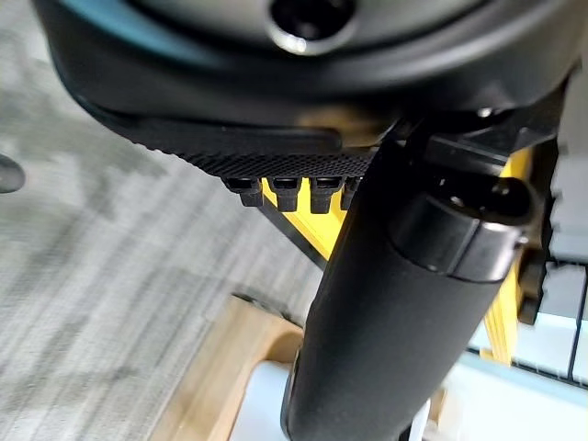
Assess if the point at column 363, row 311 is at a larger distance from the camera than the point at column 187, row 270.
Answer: Nope
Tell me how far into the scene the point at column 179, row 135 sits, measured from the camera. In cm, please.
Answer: 6.5
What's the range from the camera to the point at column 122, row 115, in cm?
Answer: 6.0
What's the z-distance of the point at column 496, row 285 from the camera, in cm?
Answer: 6.6
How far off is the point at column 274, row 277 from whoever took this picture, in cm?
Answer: 97.3
